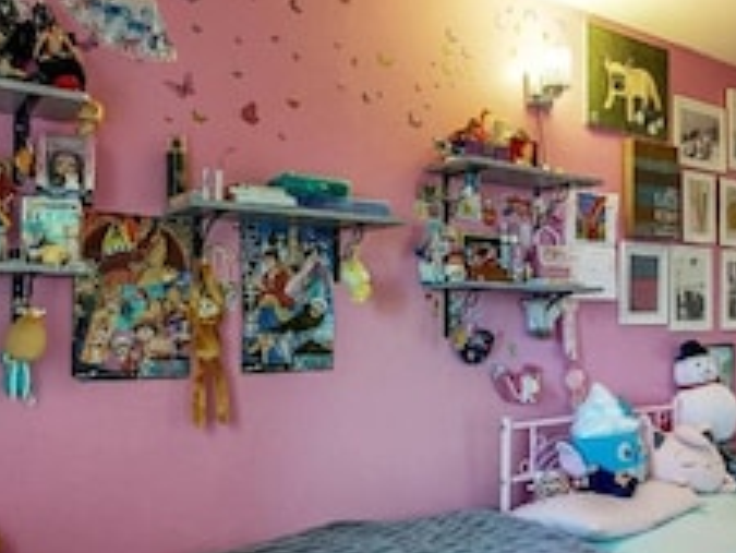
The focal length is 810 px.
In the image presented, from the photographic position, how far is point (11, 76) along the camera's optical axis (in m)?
1.84

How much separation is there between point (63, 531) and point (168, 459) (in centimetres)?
27

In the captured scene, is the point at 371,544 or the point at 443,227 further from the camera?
the point at 443,227

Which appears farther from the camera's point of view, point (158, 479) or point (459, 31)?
point (459, 31)

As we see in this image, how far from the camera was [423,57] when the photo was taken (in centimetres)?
254

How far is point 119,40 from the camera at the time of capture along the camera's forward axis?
2100 millimetres

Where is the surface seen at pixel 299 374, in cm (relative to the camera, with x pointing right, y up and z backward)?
(-16, -27, -229)

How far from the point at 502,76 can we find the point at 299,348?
1.16 m

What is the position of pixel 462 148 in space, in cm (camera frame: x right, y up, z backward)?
(32, 39, -249)

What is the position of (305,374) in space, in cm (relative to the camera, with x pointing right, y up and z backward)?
(-15, -28, -230)

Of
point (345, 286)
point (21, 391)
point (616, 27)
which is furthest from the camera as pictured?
point (616, 27)

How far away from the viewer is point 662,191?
3039 millimetres

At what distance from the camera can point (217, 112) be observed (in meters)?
2.21

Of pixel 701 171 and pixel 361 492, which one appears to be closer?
pixel 361 492

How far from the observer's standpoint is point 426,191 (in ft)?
8.32

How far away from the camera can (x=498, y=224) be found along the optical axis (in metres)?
2.67

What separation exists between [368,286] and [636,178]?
1269 mm

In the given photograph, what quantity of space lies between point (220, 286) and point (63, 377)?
1.37 ft

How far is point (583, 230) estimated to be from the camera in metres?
2.87

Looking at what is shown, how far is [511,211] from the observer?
271 cm

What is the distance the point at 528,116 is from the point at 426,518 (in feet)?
4.59

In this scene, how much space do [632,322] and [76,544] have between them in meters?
2.00

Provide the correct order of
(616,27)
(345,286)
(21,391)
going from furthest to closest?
(616,27) → (345,286) → (21,391)
